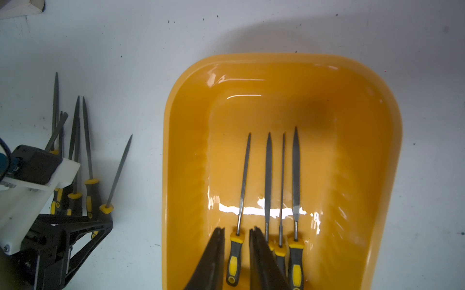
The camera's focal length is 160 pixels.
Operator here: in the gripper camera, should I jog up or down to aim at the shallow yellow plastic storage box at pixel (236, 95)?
up
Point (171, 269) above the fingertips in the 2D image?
no
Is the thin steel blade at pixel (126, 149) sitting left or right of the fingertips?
left
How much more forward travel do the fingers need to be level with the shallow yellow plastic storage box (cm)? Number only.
12.3
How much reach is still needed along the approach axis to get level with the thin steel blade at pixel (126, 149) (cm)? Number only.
13.9
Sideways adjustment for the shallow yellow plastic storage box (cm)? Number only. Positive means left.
-0.2
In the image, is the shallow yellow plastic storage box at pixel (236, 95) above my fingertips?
yes
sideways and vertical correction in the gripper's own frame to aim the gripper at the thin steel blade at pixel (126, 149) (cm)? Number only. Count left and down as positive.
15.2, 2.1
